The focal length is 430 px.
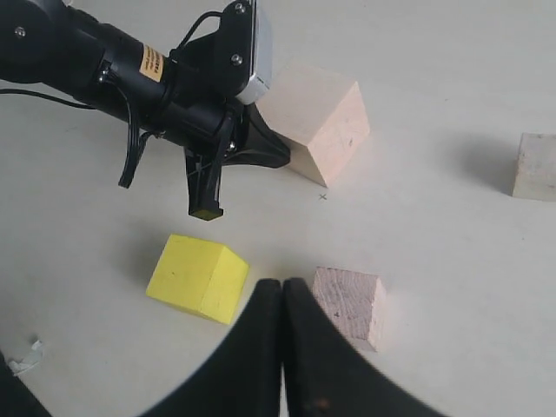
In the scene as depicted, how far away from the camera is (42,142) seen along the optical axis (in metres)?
0.655

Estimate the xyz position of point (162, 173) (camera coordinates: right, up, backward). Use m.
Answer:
(-0.144, 0.023, -0.538)

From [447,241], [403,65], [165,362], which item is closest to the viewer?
[447,241]

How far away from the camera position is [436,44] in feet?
1.586

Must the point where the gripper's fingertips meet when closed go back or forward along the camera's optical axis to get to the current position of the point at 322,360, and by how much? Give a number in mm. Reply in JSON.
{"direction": "back", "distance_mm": 43}

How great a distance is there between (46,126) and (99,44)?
46.4 centimetres

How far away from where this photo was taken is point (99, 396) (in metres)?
0.419

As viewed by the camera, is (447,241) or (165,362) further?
(165,362)

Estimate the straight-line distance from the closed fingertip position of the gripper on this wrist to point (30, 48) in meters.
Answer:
0.226

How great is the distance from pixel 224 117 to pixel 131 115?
2.63 inches

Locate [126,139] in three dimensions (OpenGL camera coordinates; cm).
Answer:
(-20.8, 7.2, -59.3)

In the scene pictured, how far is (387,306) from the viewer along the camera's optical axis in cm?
36.5

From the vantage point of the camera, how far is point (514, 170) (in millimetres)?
383

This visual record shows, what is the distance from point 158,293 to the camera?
1.259ft

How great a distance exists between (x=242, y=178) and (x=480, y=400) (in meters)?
0.305

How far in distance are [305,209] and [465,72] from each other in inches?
8.70

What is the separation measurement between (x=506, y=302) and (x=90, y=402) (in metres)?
0.387

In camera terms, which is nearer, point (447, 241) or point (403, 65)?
point (447, 241)

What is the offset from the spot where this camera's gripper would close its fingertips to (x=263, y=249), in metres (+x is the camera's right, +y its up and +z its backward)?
(-0.015, -0.026, -0.313)

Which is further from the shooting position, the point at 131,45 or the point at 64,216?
the point at 64,216

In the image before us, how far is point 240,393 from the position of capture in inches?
2.60

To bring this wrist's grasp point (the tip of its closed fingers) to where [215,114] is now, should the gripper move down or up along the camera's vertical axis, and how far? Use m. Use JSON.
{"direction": "up", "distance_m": 0.092}

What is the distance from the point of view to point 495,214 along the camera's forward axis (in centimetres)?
37.1

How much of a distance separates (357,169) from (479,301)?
166 mm

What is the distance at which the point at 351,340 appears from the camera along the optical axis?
1.060 feet

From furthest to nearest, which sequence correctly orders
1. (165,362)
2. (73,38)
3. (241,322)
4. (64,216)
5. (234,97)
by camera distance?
(64,216) > (165,362) > (234,97) > (73,38) > (241,322)

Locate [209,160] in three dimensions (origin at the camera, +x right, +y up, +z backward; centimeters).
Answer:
(-5.2, 2.4, -32.9)
